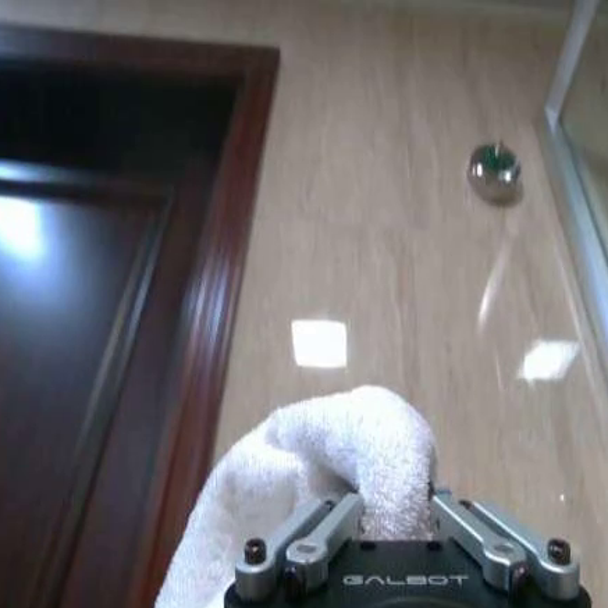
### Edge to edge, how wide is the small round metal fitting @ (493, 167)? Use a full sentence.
The small round metal fitting @ (493, 167) has a width of 9.0 centimetres.

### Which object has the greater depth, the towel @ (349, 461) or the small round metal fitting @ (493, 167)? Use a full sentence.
Between the towel @ (349, 461) and the small round metal fitting @ (493, 167), the greater distance from the camera belongs to the small round metal fitting.

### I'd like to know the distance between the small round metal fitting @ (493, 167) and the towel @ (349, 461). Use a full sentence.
In the real scene, the small round metal fitting @ (493, 167) and the towel @ (349, 461) are separated by 64.8 centimetres, point to point.

